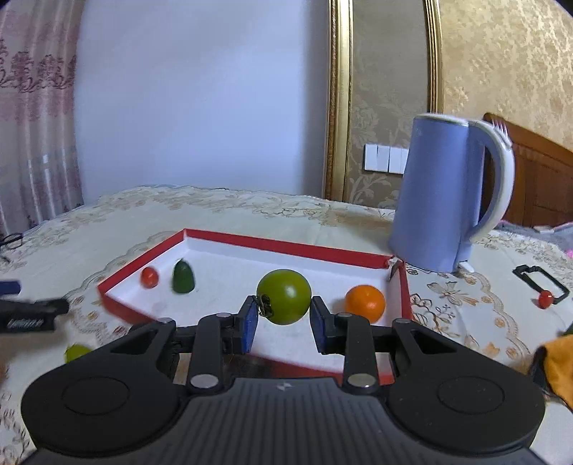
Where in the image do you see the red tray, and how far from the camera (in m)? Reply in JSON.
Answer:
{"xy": [286, 246], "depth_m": 0.363}

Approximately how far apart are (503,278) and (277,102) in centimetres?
89.3

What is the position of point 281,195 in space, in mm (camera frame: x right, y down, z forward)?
(-3, -112, 699)

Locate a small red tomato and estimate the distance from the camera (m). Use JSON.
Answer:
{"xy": [149, 277], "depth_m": 0.302}

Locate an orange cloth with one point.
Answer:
(558, 361)

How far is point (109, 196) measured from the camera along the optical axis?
28.42 inches

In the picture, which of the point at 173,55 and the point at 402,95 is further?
the point at 173,55

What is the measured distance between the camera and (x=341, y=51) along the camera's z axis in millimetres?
710

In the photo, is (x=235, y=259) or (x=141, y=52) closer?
(x=235, y=259)

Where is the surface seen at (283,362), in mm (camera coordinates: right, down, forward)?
(0, 90, 178)

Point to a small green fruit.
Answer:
(77, 352)

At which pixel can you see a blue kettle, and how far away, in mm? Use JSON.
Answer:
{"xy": [440, 193], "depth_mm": 328}

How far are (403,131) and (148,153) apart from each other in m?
1.018

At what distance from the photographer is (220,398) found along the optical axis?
5.0cm

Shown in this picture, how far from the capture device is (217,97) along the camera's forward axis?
0.910 m

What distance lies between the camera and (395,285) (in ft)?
0.985

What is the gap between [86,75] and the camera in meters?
0.873

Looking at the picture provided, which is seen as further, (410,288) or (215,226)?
(215,226)

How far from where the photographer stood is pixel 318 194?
3.335 ft

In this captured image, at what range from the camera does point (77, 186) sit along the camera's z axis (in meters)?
1.083

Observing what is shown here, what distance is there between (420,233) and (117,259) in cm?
47.2

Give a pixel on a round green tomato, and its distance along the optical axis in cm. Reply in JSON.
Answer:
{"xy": [284, 294], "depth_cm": 13.0}

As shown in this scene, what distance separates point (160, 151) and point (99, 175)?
40.1 cm
